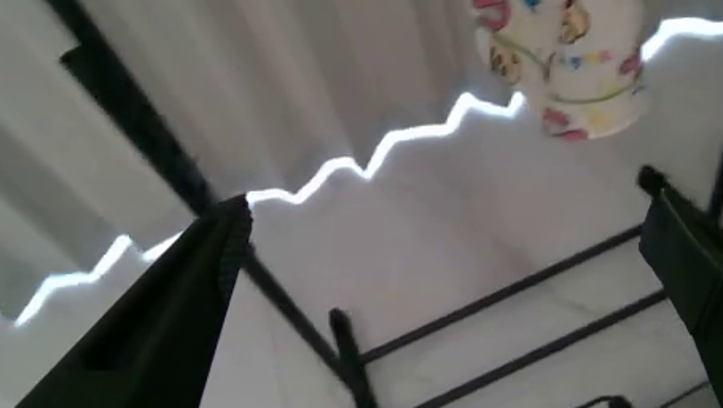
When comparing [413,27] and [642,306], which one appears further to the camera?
[413,27]

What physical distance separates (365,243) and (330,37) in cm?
47.6

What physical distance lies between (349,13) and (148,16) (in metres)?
0.413

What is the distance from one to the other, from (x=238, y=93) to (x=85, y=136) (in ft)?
1.121

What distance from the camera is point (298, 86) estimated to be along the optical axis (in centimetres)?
128.1

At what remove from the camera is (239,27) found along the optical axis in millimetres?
1142

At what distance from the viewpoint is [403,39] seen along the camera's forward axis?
50.26 inches

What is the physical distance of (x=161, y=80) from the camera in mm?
1172

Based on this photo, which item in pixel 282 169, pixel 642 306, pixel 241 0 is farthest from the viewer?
pixel 282 169

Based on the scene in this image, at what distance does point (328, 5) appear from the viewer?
1.162m

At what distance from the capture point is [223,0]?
1096 mm

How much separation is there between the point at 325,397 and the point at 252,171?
0.682m

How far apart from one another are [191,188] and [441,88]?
99.1 centimetres

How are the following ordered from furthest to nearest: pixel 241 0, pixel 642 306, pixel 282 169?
1. pixel 282 169
2. pixel 241 0
3. pixel 642 306

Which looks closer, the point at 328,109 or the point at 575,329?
the point at 575,329

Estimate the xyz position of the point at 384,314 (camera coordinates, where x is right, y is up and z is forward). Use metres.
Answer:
(0.047, -0.225, 1.034)

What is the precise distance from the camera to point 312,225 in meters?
1.252

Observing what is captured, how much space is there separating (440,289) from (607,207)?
0.387 metres

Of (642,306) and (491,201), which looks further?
(491,201)

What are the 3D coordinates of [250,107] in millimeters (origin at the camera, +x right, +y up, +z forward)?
(-264, 229, 1285)

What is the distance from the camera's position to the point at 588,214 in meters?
1.040

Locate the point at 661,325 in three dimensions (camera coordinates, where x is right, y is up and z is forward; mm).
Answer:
(519, -211, 845)

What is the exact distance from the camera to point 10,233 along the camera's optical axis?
1271mm
